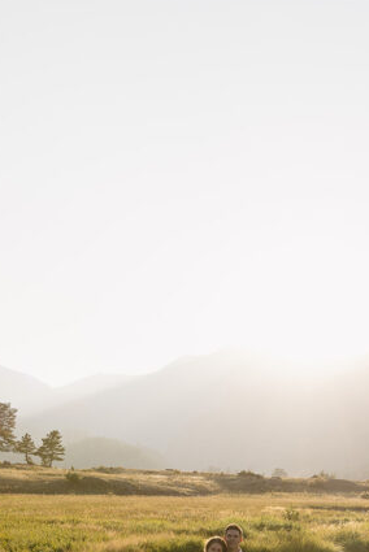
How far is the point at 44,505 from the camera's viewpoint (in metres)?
55.6

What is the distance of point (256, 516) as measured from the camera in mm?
55004

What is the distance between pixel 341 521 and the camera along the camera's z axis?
189 ft

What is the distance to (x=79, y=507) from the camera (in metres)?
55.6

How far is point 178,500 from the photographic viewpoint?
248ft

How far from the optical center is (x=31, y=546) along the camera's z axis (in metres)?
29.8

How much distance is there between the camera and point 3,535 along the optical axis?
1257 inches

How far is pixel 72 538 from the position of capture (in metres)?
33.1

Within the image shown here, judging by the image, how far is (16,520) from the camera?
40.2m
